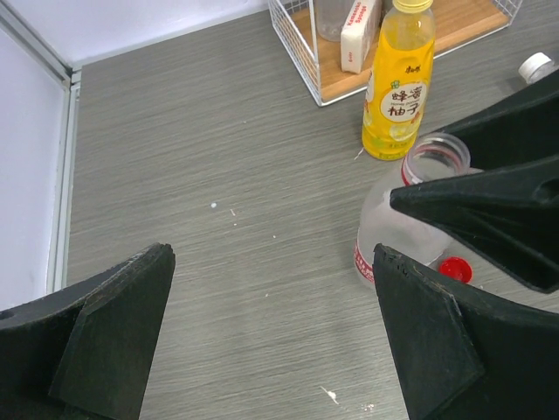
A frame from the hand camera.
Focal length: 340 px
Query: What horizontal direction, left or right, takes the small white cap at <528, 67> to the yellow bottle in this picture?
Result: left
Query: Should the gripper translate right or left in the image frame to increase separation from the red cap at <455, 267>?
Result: left
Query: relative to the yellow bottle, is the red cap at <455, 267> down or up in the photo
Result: down
